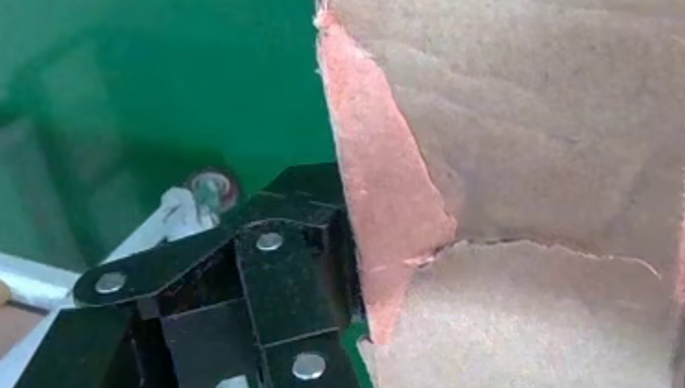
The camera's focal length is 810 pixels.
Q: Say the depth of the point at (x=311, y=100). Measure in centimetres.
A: 140.5 centimetres
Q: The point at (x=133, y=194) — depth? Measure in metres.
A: 1.841 metres
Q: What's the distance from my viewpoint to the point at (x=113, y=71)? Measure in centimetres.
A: 159.2 centimetres
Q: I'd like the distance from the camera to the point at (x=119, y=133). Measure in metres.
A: 1.721 metres
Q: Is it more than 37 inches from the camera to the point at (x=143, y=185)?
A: yes
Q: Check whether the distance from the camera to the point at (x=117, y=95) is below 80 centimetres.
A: no
